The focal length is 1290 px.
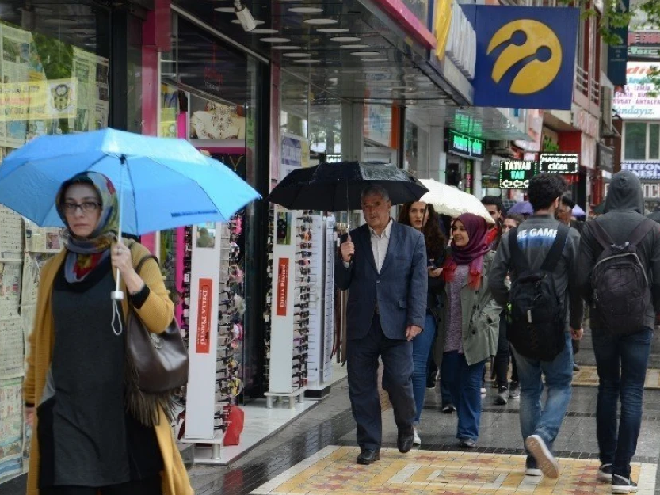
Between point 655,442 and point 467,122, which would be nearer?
point 655,442

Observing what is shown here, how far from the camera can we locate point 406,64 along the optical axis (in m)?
12.0

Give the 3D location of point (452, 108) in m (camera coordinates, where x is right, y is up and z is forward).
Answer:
(1.65, 1.88, 17.45)

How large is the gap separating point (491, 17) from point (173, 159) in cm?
1159

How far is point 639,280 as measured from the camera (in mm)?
7418

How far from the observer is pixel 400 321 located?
828 cm

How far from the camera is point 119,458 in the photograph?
4697mm

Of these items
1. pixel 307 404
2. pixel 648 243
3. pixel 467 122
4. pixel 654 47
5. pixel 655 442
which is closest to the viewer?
pixel 648 243

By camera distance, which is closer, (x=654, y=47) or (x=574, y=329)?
(x=574, y=329)

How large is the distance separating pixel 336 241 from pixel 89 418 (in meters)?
7.79

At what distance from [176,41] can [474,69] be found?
7.00 meters

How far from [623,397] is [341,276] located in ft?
6.51

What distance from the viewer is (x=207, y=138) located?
1085 centimetres

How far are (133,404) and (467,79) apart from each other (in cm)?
1122

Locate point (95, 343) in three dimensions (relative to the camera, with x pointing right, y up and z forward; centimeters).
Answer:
(-85, -35, 466)

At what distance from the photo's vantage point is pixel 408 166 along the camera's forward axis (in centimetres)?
2028

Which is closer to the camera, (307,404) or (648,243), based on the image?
(648,243)

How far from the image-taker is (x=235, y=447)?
9001 mm

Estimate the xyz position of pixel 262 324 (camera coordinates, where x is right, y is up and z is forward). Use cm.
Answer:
(-61, -69, 1169)

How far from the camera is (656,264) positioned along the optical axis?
7.48 metres

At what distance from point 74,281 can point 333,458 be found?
4.32m

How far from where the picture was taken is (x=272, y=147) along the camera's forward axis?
11782 millimetres

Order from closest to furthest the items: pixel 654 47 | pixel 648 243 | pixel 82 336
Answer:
1. pixel 82 336
2. pixel 648 243
3. pixel 654 47
